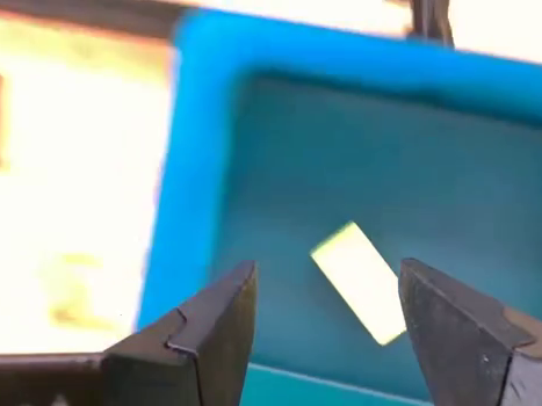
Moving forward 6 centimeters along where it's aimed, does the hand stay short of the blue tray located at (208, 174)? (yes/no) yes
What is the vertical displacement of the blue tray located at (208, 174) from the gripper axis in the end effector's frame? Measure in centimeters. Aligning the fingers with the blue tray located at (208, 174), as seen in the wrist camera, takes a vertical move of 0.2 centimeters up.
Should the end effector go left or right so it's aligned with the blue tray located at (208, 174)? To bring the tool in line with the blue tray located at (208, 174), nudge it left.
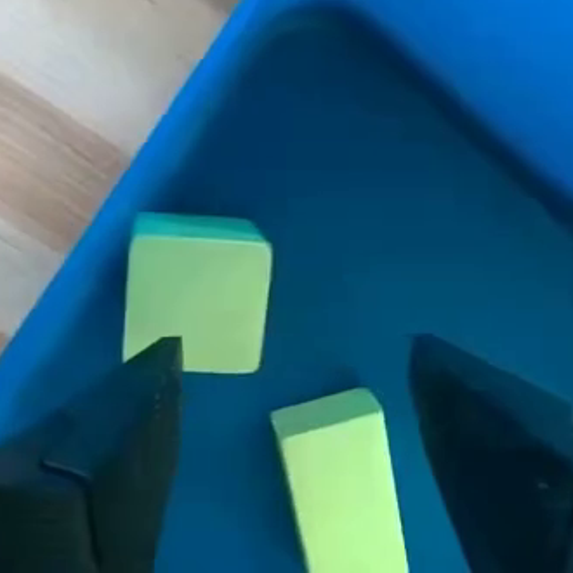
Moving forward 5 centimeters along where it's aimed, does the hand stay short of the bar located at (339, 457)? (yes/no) no
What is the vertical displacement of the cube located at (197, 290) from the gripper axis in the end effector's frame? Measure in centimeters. Aligning the fingers with the cube located at (197, 290), as seen in the wrist camera, takes a vertical move of 0.9 centimeters up.
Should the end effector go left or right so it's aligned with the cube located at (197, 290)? To bring the tool in line with the cube located at (197, 290), nudge it left.
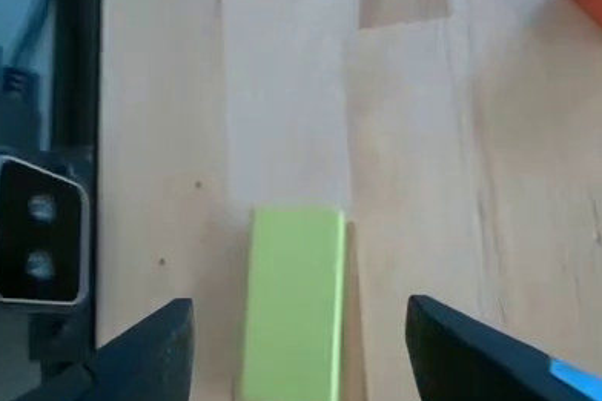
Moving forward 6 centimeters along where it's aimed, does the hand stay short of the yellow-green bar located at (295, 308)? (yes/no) no
